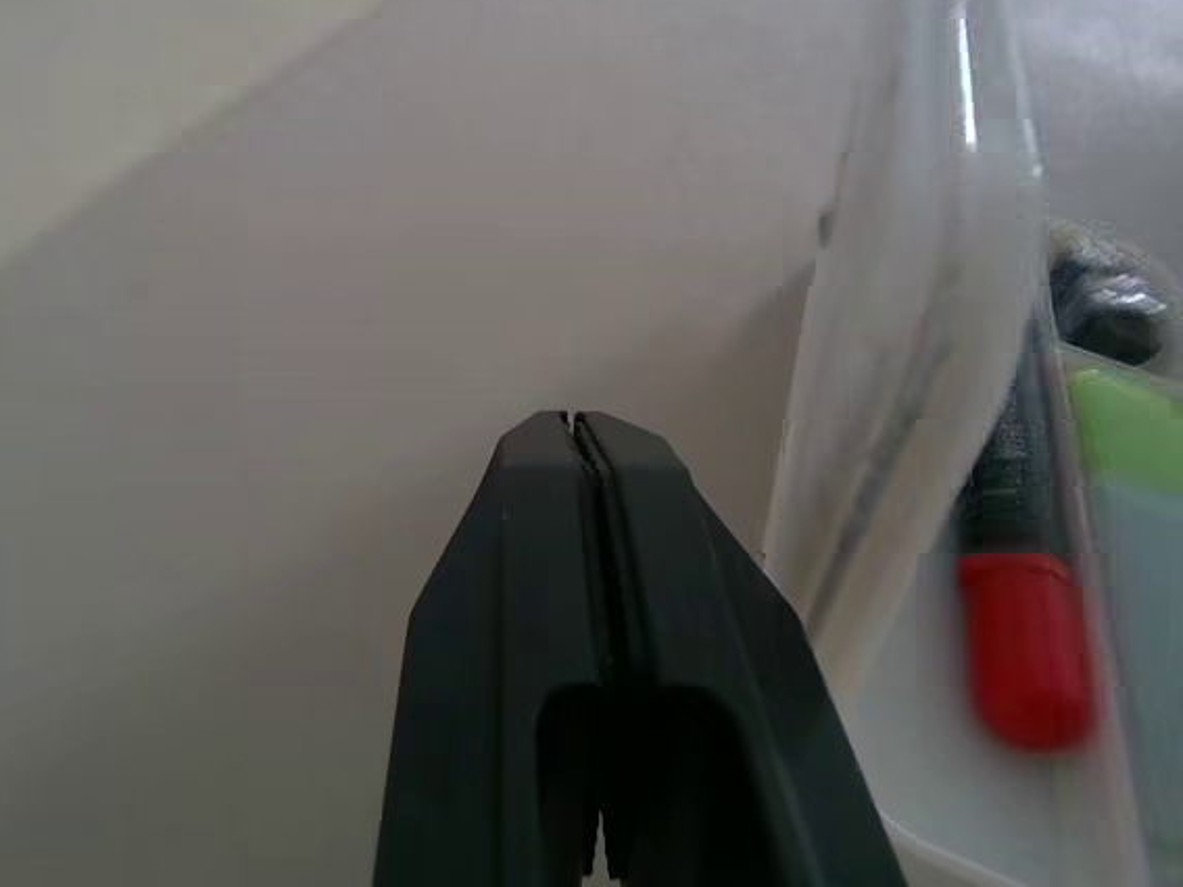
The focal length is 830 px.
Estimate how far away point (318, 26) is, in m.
0.246
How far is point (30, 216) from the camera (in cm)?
17.4
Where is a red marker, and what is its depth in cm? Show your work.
Pixel: (1019, 585)
Endpoints: (963, 549), (1060, 538)
Apparent size = √((1060 - 963)² + (549 - 538)²) = 98 px
Physical size ≈ 1.6 cm
Distance from the camera = focal length · physical size / apparent size = 830 · 1.6 / 98 = 13.6 cm
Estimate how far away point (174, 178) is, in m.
0.189
